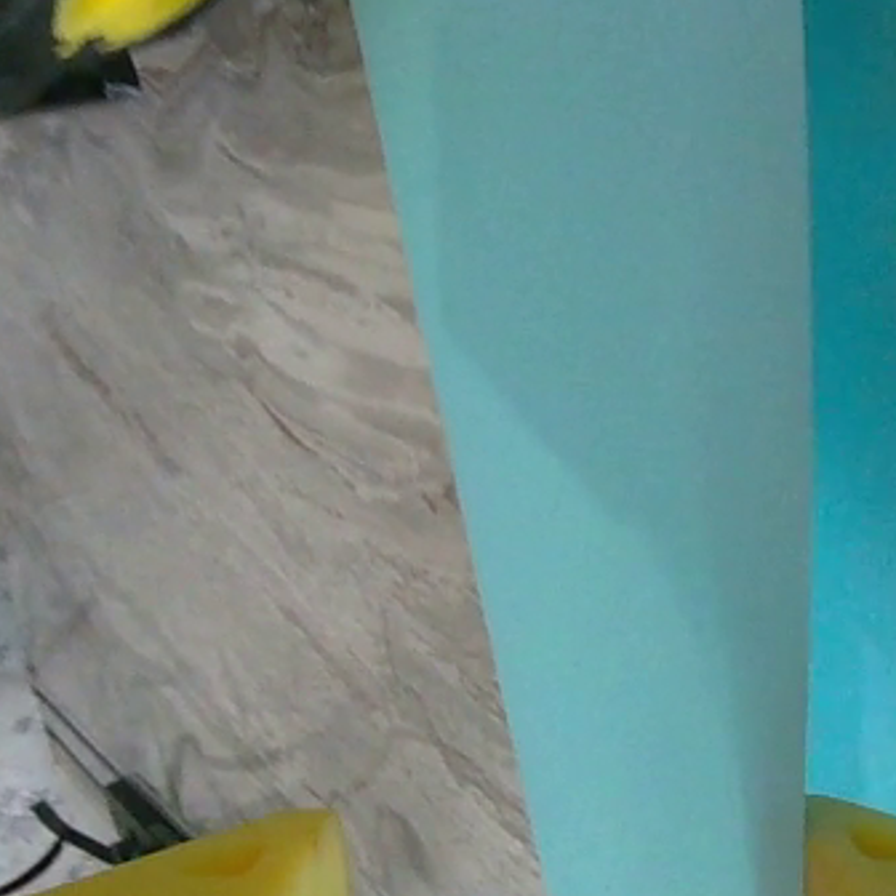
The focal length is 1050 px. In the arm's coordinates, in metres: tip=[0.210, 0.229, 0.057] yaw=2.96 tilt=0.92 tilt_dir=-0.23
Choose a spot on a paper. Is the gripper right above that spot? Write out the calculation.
Paper: pixel (622, 350)
Going straight down, the gripper lands at: (860, 673)
Error right in the picture ~ -0.039 m
Error up in the picture ~ 0.029 m
Picture right, in the arm's axes = (cos(yaw), sin(yaw)) = (cos(2.96), sin(2.96)) = (-0.984, 0.181)
Picture up, in the arm's axes = (-sin(yaw), cos(yaw)) = (-0.181, -0.984)
Move = error right * picture right + error up * picture up = -0.039 * (-0.984, 0.181) + 0.029 * (-0.181, -0.984) = (0.033, -0.036) m
Goal = tip + move = (0.210, 0.229) + (0.033, -0.036) = (0.243, 0.193) m
Distance to move = sqrt(0.033**2 + (-0.036)**2) = 0.049 m
Lined up (within 0.02 m)? 0.049 >= 0.02, so no
